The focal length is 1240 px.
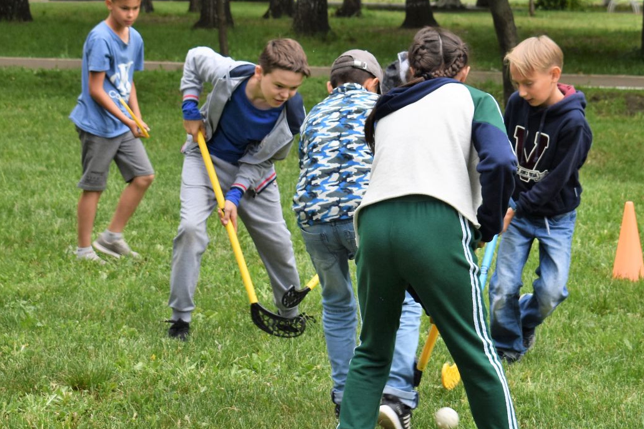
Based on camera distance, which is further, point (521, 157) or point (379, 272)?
point (521, 157)

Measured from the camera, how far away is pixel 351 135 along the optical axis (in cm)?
493

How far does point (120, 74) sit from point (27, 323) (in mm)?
1942

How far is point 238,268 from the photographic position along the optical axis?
809 centimetres

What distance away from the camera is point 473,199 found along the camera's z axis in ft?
14.5

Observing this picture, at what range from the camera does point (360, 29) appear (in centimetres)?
2793

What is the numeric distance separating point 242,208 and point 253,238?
0.25 metres

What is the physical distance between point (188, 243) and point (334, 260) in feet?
4.65

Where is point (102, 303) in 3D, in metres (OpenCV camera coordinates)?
(-1.27, 0.51, 7.23)

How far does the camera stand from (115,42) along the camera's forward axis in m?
7.89

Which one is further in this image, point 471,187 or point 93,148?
point 93,148

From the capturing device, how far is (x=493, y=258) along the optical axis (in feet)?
26.6

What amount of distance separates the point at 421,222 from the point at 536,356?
2412 mm

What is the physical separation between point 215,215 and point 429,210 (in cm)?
573

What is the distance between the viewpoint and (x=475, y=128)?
4.34 m

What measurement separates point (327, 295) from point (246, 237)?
166 inches

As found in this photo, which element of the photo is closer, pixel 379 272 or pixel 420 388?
pixel 379 272

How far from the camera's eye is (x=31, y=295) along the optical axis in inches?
293

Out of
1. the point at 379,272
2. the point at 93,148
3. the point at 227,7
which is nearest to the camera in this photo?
the point at 379,272

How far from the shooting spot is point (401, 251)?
4.25 meters

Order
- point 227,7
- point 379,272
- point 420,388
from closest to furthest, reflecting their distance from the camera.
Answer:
point 379,272
point 420,388
point 227,7

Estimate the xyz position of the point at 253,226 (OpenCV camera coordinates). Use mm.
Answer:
(-347, 64, 6354)

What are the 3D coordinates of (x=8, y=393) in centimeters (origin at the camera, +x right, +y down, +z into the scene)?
(-141, 80, 563)
